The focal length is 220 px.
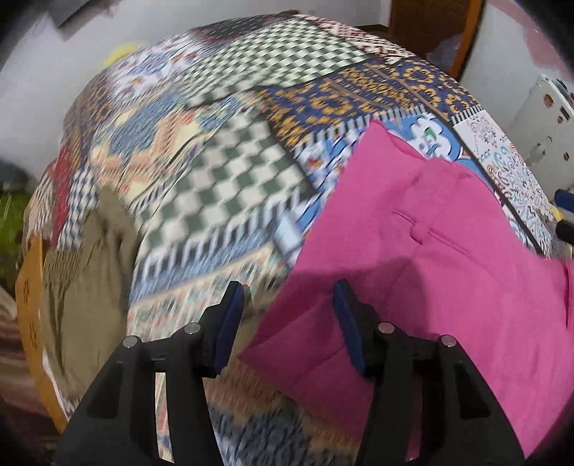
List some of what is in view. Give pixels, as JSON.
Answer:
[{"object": "khaki garment", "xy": [82, 287]}]

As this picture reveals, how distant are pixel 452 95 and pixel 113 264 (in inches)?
15.80

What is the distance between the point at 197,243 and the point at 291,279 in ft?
0.22

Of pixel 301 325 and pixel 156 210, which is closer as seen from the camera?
pixel 301 325

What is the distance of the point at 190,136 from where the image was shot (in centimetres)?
17.9

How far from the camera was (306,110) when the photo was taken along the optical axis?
7.44 inches

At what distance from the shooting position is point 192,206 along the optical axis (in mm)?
141

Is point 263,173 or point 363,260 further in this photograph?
point 263,173

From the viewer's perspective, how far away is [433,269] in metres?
0.10

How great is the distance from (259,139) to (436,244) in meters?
0.15

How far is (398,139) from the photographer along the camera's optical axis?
15.4 cm

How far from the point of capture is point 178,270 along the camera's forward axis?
12.8 cm

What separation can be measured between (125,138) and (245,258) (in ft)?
0.77

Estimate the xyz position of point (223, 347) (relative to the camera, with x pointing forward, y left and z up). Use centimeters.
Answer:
(7.5, 2.5, -4.5)

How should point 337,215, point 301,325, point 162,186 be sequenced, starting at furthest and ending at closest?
point 162,186, point 337,215, point 301,325

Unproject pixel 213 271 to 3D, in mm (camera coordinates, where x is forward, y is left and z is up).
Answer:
(132, 47, -26)

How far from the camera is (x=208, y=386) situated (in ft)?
0.33

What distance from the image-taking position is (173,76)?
0.28m
